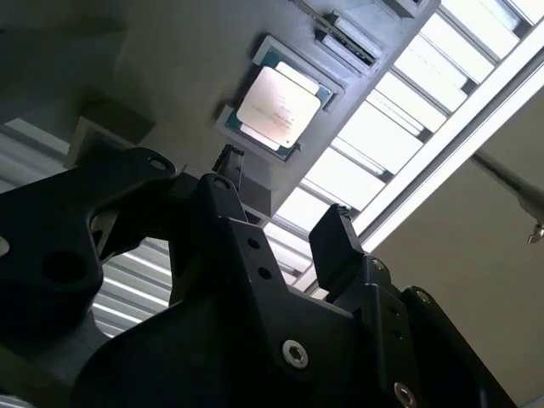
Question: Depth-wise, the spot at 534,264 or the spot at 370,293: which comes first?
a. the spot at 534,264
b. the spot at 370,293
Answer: b. the spot at 370,293

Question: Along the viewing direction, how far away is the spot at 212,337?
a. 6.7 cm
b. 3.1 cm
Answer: a. 6.7 cm

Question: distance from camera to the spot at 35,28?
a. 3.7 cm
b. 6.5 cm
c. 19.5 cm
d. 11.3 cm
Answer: c. 19.5 cm

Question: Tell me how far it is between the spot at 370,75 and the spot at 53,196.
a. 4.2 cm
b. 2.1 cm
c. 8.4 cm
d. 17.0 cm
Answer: d. 17.0 cm

